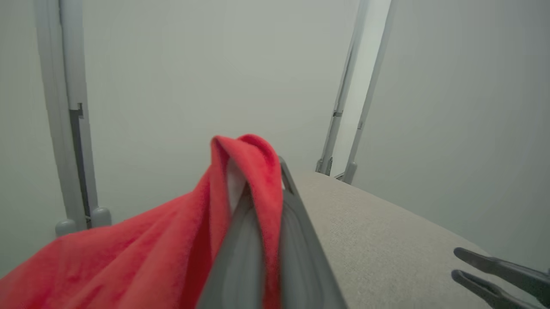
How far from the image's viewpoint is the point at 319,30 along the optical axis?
0.818m

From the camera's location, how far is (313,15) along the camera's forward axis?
0.775m

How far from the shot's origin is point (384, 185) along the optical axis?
923 millimetres

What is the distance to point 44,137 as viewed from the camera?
0.392 metres

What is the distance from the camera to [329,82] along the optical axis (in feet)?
3.186

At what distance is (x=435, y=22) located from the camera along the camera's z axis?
0.690 m

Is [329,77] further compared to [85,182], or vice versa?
[329,77]

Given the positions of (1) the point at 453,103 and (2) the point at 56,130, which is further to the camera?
(1) the point at 453,103

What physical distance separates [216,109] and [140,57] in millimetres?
234

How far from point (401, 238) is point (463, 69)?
0.640 meters

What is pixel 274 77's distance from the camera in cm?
75.5

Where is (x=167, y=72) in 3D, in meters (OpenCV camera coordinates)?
(-0.267, -0.191, 0.522)

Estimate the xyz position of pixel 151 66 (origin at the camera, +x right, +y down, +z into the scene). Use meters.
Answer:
(-0.293, -0.197, 0.494)

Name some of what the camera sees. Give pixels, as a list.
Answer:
- red garment [129,257]

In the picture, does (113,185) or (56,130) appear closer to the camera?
(56,130)

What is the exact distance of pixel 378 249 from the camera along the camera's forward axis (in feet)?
1.112

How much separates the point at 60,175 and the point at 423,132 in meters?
1.081

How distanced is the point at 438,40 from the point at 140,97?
0.941 metres
